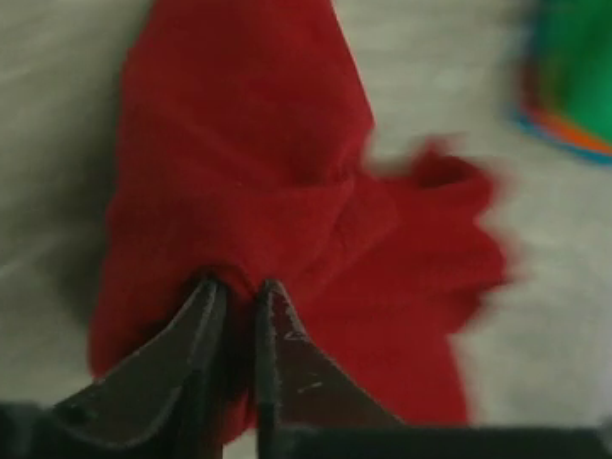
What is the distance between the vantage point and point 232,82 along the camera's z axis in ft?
0.885

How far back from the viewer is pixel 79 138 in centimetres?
30.2

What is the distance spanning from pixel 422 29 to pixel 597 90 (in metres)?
0.141

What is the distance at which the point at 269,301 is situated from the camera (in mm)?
128

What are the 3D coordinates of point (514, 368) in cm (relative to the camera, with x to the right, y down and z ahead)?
(20.2, 13.5, 66.1)

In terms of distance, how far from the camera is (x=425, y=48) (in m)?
0.497

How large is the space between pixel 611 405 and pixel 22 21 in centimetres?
73.9

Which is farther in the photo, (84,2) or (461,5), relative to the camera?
(461,5)

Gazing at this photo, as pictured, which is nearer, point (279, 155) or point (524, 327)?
point (279, 155)

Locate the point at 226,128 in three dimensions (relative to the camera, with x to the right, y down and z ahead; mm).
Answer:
(-31, -39, 255)

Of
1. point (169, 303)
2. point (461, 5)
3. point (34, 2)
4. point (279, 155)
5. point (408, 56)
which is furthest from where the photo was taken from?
point (461, 5)

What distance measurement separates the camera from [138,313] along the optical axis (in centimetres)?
15.7

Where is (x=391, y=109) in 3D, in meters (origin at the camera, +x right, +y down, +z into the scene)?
(0.060, -0.085, 0.475)

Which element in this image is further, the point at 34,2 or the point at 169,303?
the point at 34,2

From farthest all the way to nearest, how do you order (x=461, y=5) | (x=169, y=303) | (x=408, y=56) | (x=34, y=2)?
1. (x=461, y=5)
2. (x=408, y=56)
3. (x=34, y=2)
4. (x=169, y=303)

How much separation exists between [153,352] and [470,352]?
1.737ft

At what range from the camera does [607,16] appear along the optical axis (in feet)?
1.630

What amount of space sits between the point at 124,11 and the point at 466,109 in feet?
1.056

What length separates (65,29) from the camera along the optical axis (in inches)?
11.46

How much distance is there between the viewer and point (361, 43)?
441 millimetres

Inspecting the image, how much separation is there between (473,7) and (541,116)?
10.4cm

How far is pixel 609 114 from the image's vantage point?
530 mm

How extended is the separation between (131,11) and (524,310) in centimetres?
49.5
